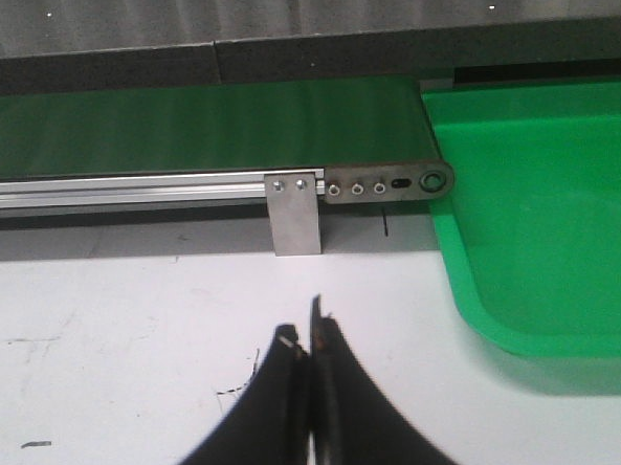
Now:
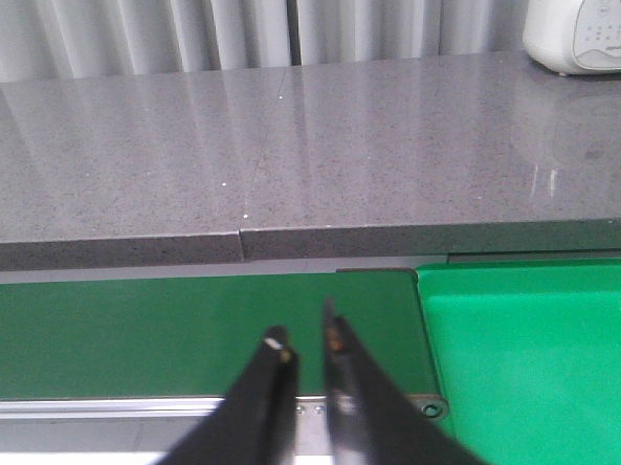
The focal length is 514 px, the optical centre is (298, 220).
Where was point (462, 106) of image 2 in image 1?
out of view
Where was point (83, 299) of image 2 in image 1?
[32, 106]
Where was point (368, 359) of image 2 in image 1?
on the gripper
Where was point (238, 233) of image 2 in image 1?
[212, 44]
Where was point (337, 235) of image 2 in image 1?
[327, 46]
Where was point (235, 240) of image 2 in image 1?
[209, 54]
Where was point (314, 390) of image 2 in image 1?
[294, 165]
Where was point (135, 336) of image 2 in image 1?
[89, 132]
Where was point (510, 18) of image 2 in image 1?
out of view
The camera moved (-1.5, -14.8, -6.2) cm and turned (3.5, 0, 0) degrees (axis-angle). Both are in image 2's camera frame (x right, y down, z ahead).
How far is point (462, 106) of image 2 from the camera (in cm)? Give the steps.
In image 1: out of view, so can't triangulate
Depth by eye: about 81.1 cm
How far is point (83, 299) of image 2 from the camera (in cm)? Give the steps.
In image 1: (32, 106)
Lens distortion: small
Without the rotation = (32, 106) rotated by (-3.5, 0, 0) degrees = (35, 139)
Parallax in y = 139 - 299 = -160 px
Pixels from centre = 139 - 220 = -81 px
Depth = (focal length * move down - pixels from centre * move ahead) / parallax = (514 * (-14.8) - (-81) * (-6.2)) / (-160) = (-7607.2 - 502.2) / (-160) = -8109.4 / (-160) = 50.7 cm
